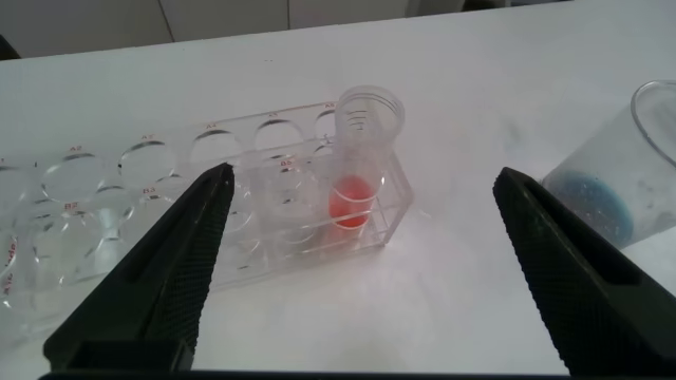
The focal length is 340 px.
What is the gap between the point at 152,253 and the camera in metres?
0.081

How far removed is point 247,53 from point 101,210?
0.218 m

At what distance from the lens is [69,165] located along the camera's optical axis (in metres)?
0.182

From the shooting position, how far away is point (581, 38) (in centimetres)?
39.3

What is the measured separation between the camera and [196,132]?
198 millimetres

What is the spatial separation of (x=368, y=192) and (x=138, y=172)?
0.410 ft

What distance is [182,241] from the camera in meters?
0.083

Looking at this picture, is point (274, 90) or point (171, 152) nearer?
point (171, 152)

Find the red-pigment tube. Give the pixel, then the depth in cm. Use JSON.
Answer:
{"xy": [363, 158], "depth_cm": 16.7}

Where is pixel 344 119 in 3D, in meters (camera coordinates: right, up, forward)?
(0.006, 0.031, 0.153)

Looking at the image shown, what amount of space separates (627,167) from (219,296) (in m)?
0.260

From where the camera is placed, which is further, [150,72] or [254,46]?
[254,46]

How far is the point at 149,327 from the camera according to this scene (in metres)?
0.065

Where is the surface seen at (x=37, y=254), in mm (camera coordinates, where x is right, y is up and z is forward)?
(-141, -32, 162)

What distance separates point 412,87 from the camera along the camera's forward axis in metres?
0.330

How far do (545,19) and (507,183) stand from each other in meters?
0.403

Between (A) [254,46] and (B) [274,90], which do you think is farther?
(A) [254,46]

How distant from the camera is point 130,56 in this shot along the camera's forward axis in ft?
1.046
